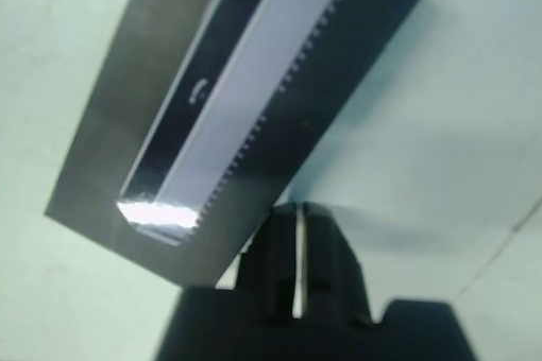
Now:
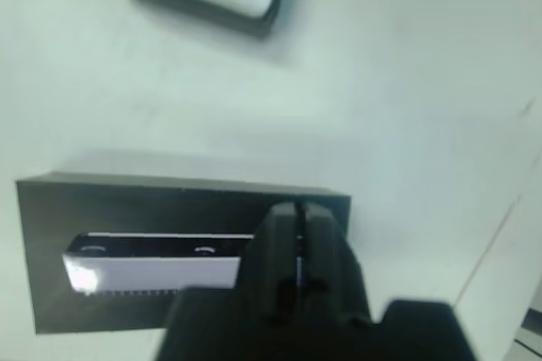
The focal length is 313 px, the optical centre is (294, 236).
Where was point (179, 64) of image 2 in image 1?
out of view
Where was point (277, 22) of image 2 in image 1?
out of view
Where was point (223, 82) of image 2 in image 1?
out of view
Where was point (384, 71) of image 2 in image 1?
out of view
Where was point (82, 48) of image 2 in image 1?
out of view
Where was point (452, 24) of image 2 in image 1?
out of view
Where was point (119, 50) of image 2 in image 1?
out of view
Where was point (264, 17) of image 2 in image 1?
out of view
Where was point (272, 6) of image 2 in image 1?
out of view
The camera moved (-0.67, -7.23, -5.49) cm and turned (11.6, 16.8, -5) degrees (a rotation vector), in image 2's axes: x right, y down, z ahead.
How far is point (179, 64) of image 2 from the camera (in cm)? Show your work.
In image 1: out of view, so can't triangulate
Depth ≈ 11.8 cm
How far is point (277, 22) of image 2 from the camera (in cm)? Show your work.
In image 1: out of view, so can't triangulate
Depth ≈ 12.2 cm
